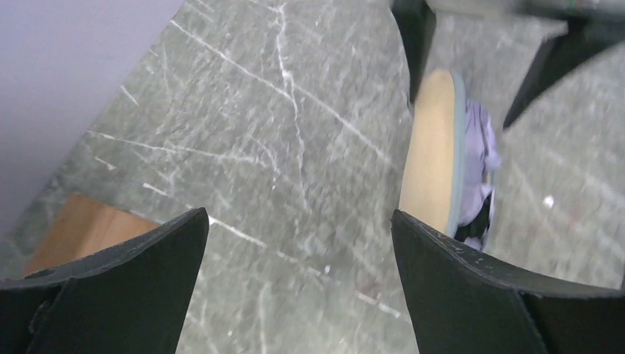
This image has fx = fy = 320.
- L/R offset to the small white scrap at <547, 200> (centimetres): right: 25
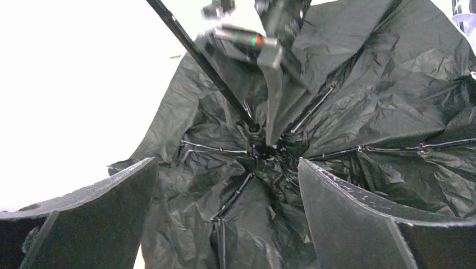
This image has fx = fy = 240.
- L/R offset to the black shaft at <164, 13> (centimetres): left: 5
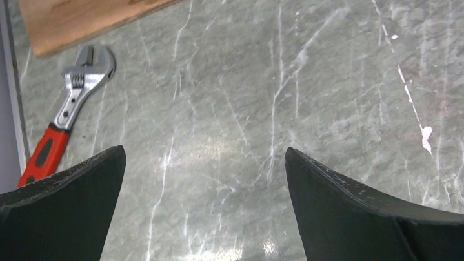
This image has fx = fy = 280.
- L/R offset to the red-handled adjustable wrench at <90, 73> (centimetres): left: 17
